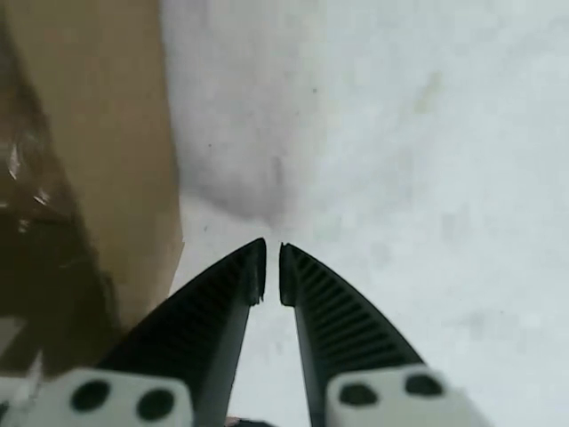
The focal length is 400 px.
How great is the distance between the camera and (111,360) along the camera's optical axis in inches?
3.40

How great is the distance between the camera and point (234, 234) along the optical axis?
0.166 metres

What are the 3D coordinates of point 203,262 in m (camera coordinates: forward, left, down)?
(0.178, 0.040, 0.022)

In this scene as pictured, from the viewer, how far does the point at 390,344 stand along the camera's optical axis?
0.307 ft

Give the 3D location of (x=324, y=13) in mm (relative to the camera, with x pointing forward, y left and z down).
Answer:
(112, -9, -56)

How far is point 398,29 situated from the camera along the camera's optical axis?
113mm

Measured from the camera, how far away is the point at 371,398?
78mm

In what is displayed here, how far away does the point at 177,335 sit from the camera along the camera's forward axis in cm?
9.5

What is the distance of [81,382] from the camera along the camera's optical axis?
0.251ft

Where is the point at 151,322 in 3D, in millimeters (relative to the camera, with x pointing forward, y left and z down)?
(97, 34, 26)

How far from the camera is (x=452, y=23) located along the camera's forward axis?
0.111 metres

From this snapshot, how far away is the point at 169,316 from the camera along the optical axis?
100 mm
